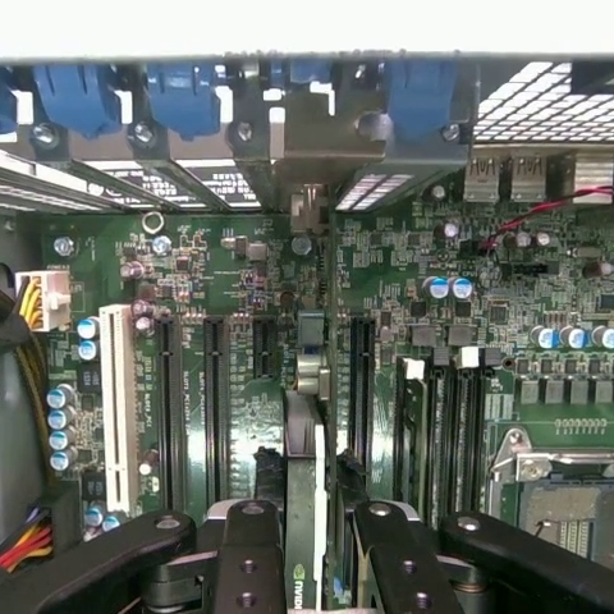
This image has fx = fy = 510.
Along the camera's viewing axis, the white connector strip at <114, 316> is 20.2 cm out.
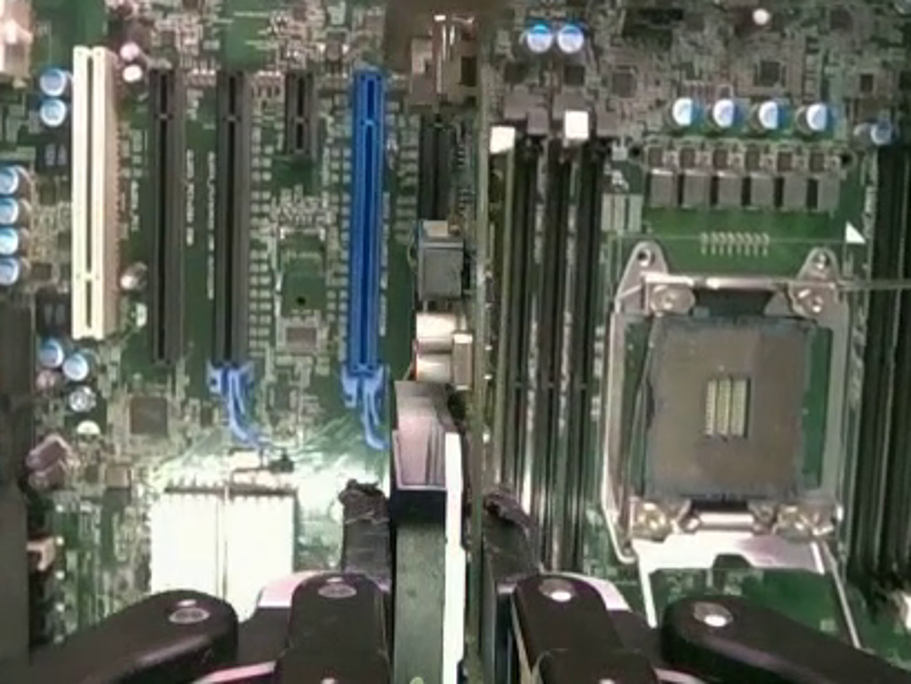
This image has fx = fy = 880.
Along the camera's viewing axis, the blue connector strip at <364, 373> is 26.7 cm out.
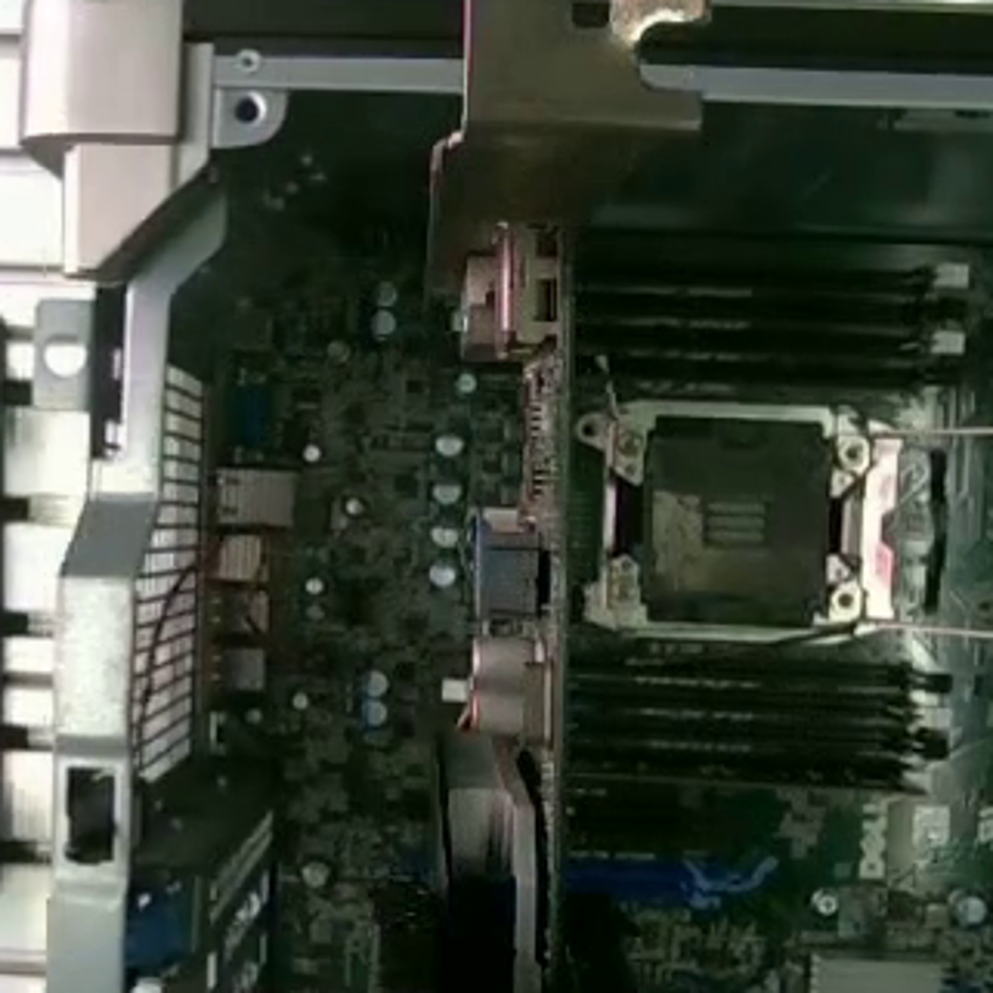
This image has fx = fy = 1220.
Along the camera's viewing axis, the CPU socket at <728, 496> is 38.7 cm out.
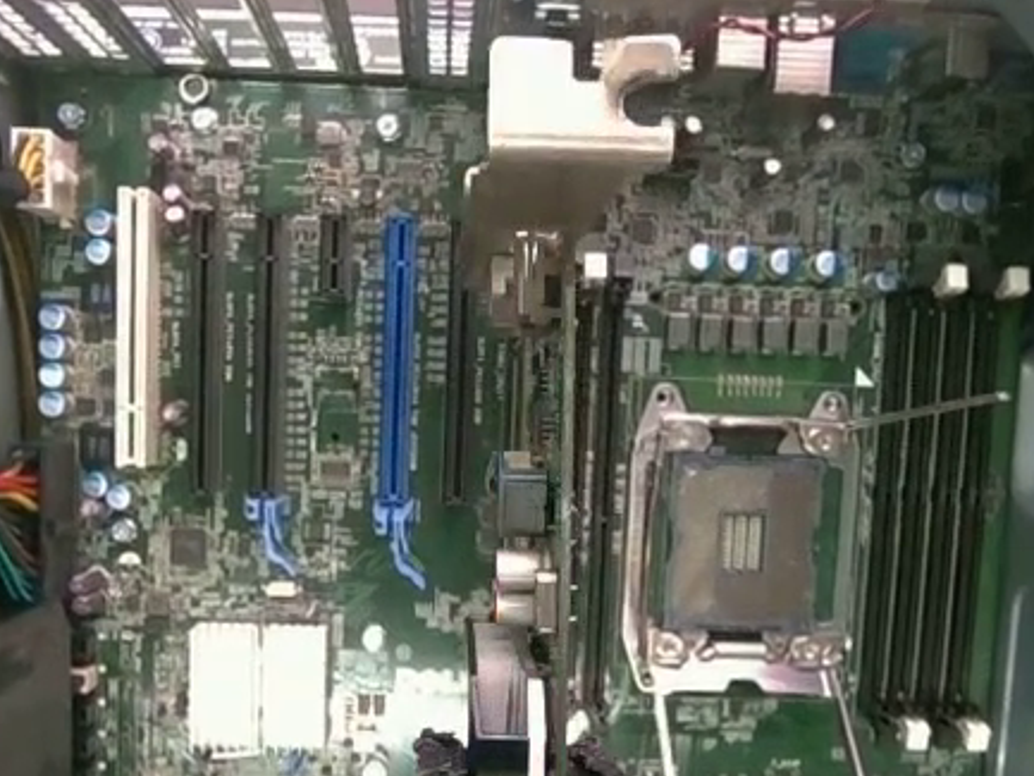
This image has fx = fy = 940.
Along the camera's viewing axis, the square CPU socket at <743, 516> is 31.2 cm out.
